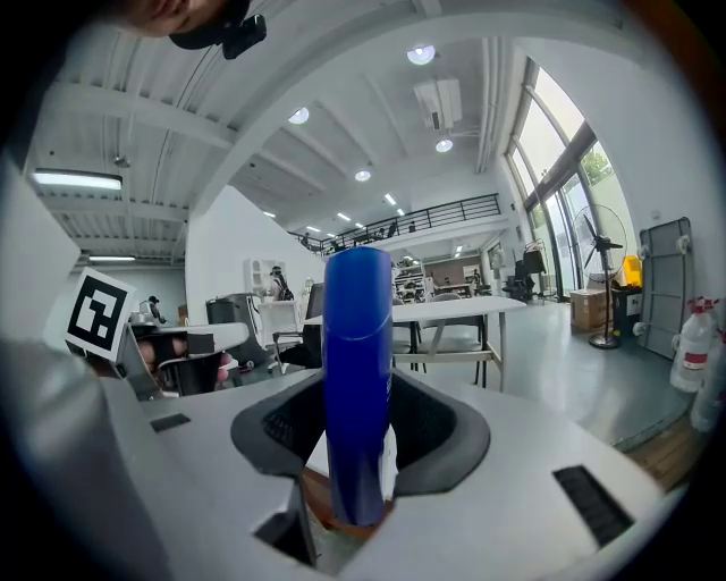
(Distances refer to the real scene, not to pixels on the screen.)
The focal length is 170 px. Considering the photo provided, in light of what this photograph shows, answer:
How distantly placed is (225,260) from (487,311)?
3.82 metres

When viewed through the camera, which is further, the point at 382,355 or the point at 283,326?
the point at 283,326

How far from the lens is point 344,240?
271.77 inches

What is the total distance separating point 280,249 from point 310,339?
363.7 centimetres

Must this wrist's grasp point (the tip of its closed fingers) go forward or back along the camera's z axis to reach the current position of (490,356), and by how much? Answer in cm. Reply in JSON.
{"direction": "forward", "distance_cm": 65.0}

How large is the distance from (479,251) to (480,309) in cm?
588.6

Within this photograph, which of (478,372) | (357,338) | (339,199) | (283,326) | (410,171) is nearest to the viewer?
(357,338)

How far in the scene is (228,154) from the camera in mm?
1066

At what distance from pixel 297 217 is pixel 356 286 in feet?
25.72

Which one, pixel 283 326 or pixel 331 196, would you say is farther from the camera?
pixel 331 196

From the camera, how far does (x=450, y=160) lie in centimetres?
436.6

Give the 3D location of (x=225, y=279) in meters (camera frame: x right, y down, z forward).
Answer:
(-2.577, -0.134, 2.667)

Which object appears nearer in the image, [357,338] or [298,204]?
[357,338]

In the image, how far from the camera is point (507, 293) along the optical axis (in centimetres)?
365.4

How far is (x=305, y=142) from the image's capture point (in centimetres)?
387.2

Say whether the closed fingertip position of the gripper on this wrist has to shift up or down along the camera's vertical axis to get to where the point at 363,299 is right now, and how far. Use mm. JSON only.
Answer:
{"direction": "up", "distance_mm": 48}

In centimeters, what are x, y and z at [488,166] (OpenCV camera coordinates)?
(381.0, -369.1, 386.2)

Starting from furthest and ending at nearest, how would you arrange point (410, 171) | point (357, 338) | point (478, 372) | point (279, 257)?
point (410, 171) → point (279, 257) → point (478, 372) → point (357, 338)

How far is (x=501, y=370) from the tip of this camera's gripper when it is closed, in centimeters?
86.0

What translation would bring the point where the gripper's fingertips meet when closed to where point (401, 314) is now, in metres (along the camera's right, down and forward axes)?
(0.194, 0.087, 0.728)

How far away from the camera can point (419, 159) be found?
465.9 centimetres

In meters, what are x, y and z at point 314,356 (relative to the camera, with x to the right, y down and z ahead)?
(-0.318, 0.456, 1.042)

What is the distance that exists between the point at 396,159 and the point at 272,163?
3.96m

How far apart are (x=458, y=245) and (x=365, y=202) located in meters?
3.53

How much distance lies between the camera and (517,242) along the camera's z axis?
3580mm

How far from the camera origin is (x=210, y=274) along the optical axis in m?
2.41

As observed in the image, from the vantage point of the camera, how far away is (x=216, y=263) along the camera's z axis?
2535mm
